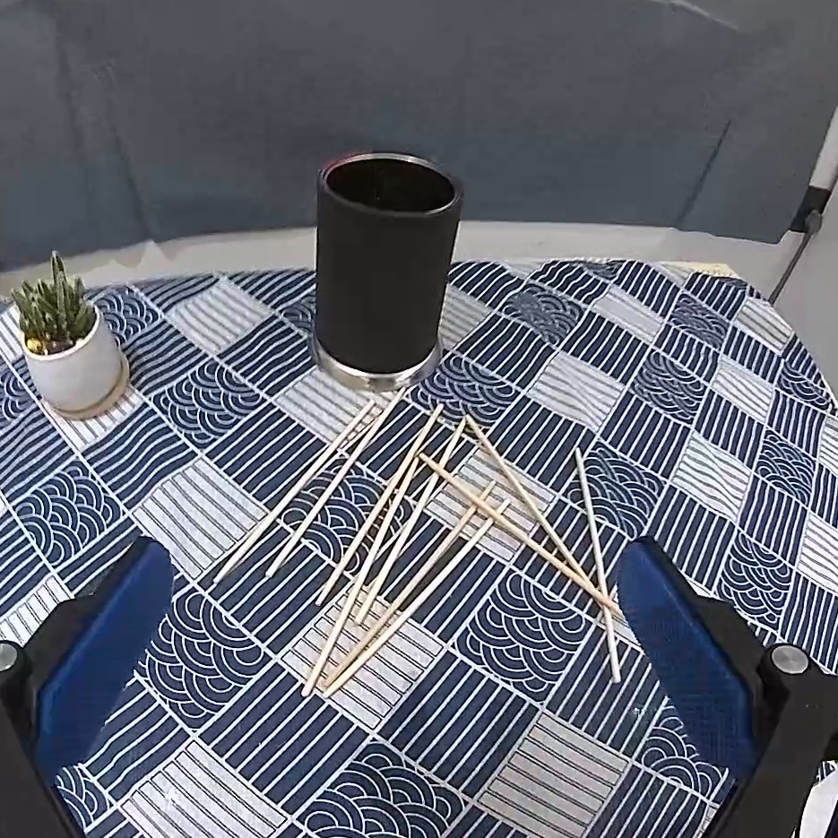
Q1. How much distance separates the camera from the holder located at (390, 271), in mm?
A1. 378 mm

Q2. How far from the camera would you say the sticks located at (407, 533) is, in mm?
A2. 371 mm

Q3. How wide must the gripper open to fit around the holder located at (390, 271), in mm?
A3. 98 mm

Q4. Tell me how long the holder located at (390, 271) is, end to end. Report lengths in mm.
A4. 196 mm

